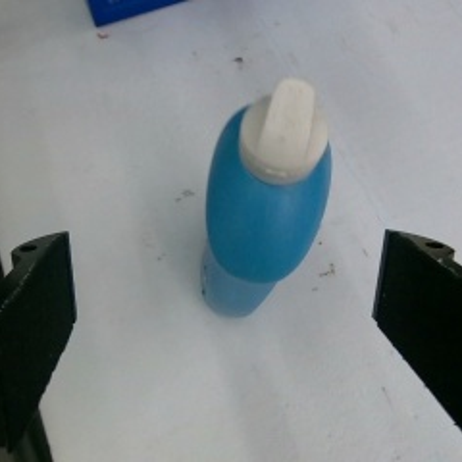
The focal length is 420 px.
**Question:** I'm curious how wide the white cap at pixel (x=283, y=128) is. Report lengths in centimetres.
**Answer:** A grasp on the white cap at pixel (x=283, y=128) requires a jaw opening of about 3.3 centimetres.

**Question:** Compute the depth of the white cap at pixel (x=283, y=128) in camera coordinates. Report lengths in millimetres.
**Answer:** The white cap at pixel (x=283, y=128) is at a depth of 153 millimetres.

